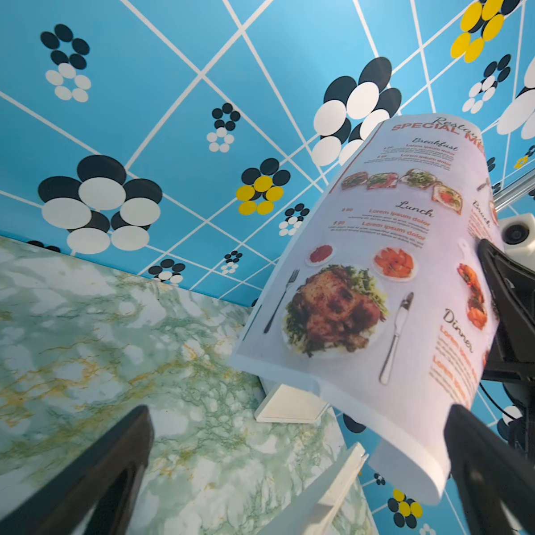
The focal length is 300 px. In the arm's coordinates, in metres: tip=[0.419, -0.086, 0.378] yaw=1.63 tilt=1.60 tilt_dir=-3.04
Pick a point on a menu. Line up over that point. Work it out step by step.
Menu: pixel (372, 326)
Going straight down, the gripper lands: left of the picture
Error right in the picture ≈ 0.032 m
Error up in the picture ≈ 0.058 m
Picture right, in the arm's axes = (cos(yaw), sin(yaw)) = (cos(1.63), sin(1.63)) = (-0.059, 0.998)
Picture up, in the arm's axes = (-sin(yaw), cos(yaw)) = (-0.998, -0.059)
Move = error right × picture right + error up × picture up = 0.032 × (-0.059, 0.998) + 0.058 × (-0.998, -0.059) = (-0.060, 0.029) m
Goal = tip + move = (0.419, -0.086) + (-0.060, 0.029) = (0.359, -0.057) m
Distance to move = √((-0.060)² + 0.029²) = 0.067 m
Lined up to begin with (within 0.02 m)? 0.067 ≥ 0.02, so no
